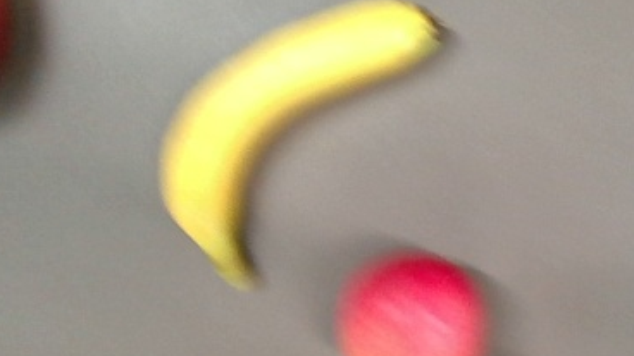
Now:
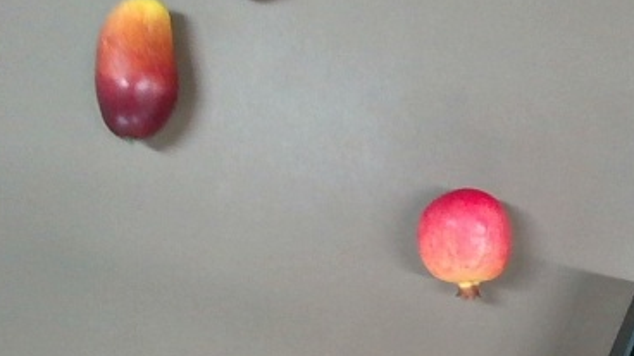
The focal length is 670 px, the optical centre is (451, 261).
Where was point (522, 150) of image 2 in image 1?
[516, 199]
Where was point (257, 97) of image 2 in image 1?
[132, 68]
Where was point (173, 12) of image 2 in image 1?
out of view
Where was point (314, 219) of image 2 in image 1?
[203, 259]
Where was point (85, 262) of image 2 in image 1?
out of view
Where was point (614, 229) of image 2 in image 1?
[632, 329]
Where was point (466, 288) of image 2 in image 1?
out of view
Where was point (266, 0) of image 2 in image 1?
out of view
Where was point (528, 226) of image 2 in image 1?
[510, 308]
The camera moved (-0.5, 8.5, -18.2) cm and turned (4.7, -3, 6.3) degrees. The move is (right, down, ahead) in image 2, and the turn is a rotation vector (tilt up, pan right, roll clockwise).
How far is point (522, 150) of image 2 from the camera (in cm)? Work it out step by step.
In image 1: (516, 199)
Lens distortion: small
Corrected for the turn = (516, 199) rotated by (-4.7, 3, -6.3) degrees = (547, 245)
Disparity in y = 245 − 150 = 95 px
Pixels from centre = 245 − 261 = -16 px
Depth = (focal length × move down − pixels from centre × move ahead) / disparity = (670 × 8.5 − (-16) × (-18.2)) / 95 = (5695 − 291.2) / 95 = 5403.8 / 95 = 56.9 cm
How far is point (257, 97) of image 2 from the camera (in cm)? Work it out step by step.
In image 1: (132, 68)
Lens distortion: small
Corrected for the turn = (132, 68) rotated by (-4.7, 3, -6.3) degrees = (164, 162)
Disparity in x = 164 − 257 = -93 px
Pixels from centre = 164 − 451 = -287 px
Depth = (focal length × move right − pixels from centre × move ahead) / disparity = (670 × (-0.5) − (-287) × (-18.2)) / (-93) = (-335 − 5223.4) / (-93) = -5558.4 / (-93) = 59.8 cm
